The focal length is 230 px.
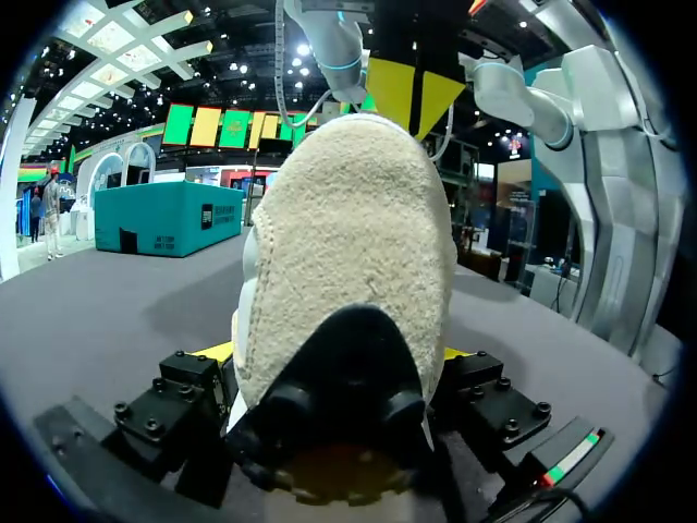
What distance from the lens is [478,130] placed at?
414.3 centimetres

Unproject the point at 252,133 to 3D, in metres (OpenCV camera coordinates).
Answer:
(-2.354, -3.362, 5.098)

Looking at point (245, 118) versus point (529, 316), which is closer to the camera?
point (529, 316)

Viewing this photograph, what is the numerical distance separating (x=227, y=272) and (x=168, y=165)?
6903 millimetres

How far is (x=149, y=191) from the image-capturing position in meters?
0.305

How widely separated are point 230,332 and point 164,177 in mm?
6978

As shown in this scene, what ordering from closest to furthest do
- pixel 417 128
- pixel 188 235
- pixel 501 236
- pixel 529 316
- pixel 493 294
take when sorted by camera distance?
pixel 417 128 → pixel 529 316 → pixel 493 294 → pixel 188 235 → pixel 501 236

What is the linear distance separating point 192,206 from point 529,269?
4.529ft

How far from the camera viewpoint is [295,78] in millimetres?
4585

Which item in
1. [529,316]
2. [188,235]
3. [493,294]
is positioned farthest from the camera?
[188,235]

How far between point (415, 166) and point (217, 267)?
0.342 meters

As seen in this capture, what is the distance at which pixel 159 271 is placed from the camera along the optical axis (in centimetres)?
26.3

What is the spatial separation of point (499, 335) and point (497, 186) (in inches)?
189.63

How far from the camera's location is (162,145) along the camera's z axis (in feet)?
14.583

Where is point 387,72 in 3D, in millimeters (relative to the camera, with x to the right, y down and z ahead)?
(19, -79, 72)

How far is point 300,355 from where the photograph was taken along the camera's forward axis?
2.03 inches

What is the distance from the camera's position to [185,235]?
35.0cm

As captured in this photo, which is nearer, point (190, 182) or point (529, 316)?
point (529, 316)

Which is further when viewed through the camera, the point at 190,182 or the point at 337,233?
the point at 190,182

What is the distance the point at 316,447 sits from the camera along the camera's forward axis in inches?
1.63

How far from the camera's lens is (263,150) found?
2.215 m

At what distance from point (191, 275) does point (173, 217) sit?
0.472 feet

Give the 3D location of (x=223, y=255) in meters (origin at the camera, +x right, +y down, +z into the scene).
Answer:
(-0.226, -0.010, 0.404)
